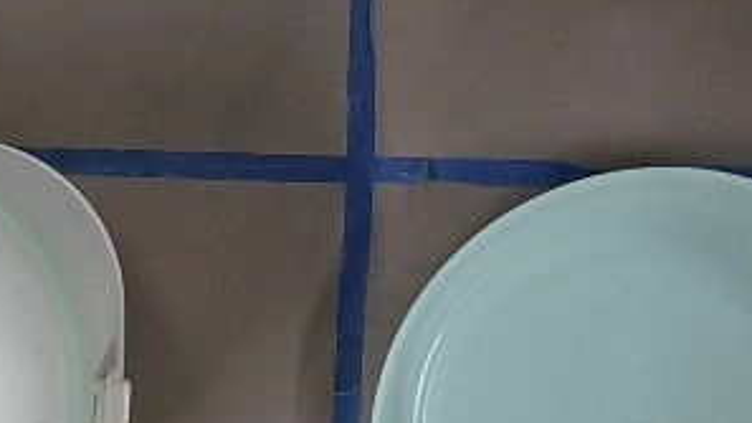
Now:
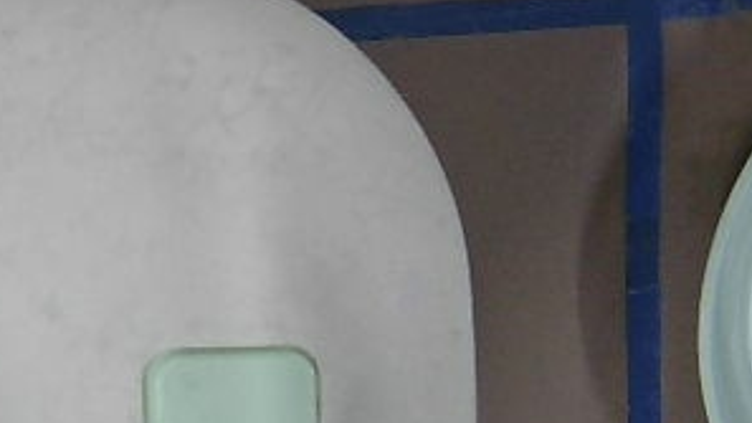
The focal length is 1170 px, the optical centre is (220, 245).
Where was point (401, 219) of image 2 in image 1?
[3, 347]
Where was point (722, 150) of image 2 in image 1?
[414, 289]
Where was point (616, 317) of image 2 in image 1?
[324, 413]
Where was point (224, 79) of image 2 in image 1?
out of view
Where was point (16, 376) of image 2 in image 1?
out of view
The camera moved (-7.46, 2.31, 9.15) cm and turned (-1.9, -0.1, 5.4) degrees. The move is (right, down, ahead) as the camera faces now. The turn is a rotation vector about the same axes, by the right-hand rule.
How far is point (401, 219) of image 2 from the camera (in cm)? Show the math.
In image 1: (3, 347)
Lens distortion: small
Without the rotation = (3, 347) rotated by (1.9, 0.1, -5.4) degrees = (14, 328)
Shift in x = 14 - 401 = -387 px
Pixels from centre = 14 - 220 = -206 px
Depth = (focal length * move right - pixels from centre * move ahead) / shift = (1170 * (-7.46) - (-206) * 9.15) / (-387) = (-8728.2 - (-1884.9)) / (-387) = -6843.3 / (-387) = 17.7 cm
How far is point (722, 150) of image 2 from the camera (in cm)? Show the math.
In image 1: (414, 289)
Lens distortion: small
Without the rotation = (414, 289) rotated by (1.9, 0.1, -5.4) degrees = (417, 232)
Shift in x = 417 - 722 = -305 px
Pixels from centre = 417 - 220 = 197 px
Depth = (focal length * move right - pixels from centre * move ahead) / shift = (1170 * (-7.46) - 197 * 9.15) / (-305) = (-8728.2 - 1802.55) / (-305) = -10530.75 / (-305) = 34.5 cm
